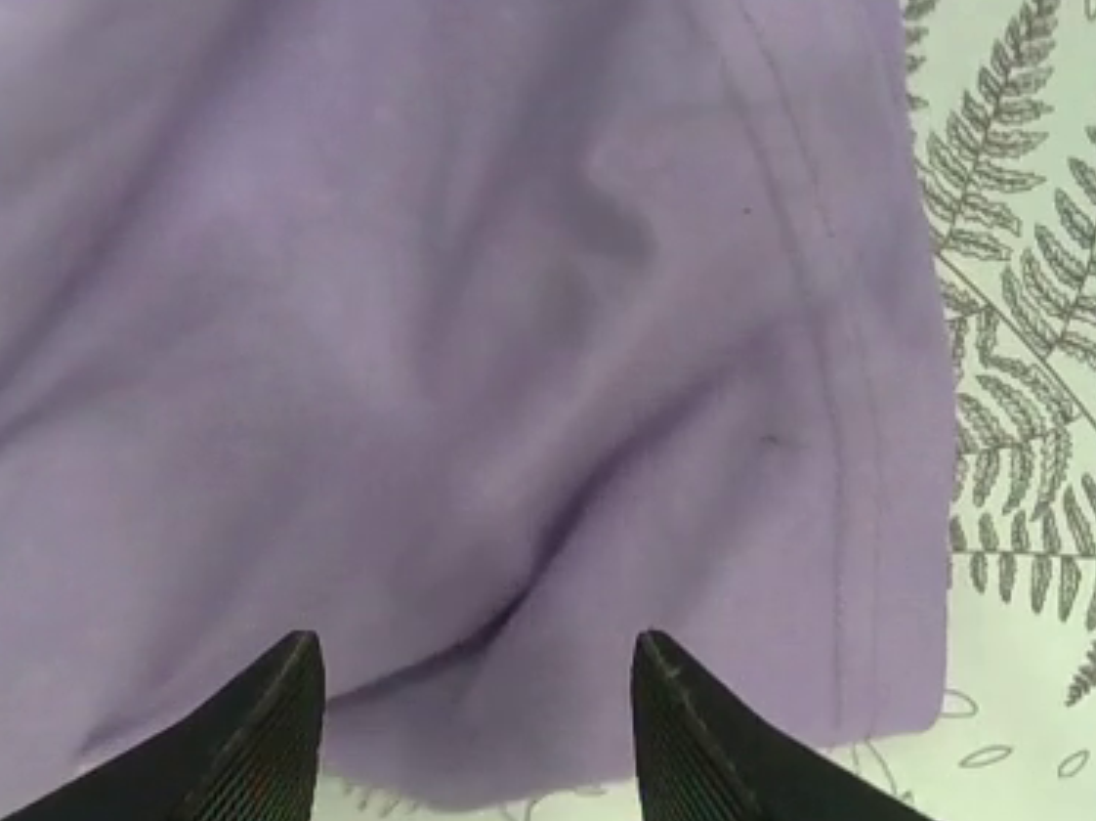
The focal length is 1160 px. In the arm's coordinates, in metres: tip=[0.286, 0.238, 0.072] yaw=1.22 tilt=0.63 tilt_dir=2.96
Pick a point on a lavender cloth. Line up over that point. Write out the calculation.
Lavender cloth: at (136, 233)
Spot straight below the gripper: (515, 549)
Offset right in the picture ≈ -0.059 m
Offset up in the picture ≈ 0.053 m
Picture right, in the arm's axes = (cos(yaw), sin(yaw)) = (cos(1.22), sin(1.22)) = (0.344, 0.939)
Picture up, in the arm's axes = (-sin(yaw), cos(yaw)) = (-0.939, 0.344)
Move = offset right × picture right + offset up × picture up = -0.059 × (0.344, 0.939) + 0.053 × (-0.939, 0.344) = (-0.070, -0.037) m
Goal = tip + move = (0.286, 0.238) + (-0.070, -0.037) = (0.216, 0.201) m
Distance to move = √((-0.070)² + (-0.037)²) = 0.079 m
Already lined up (within 0.02 m)? 0.079 ≥ 0.02, so no
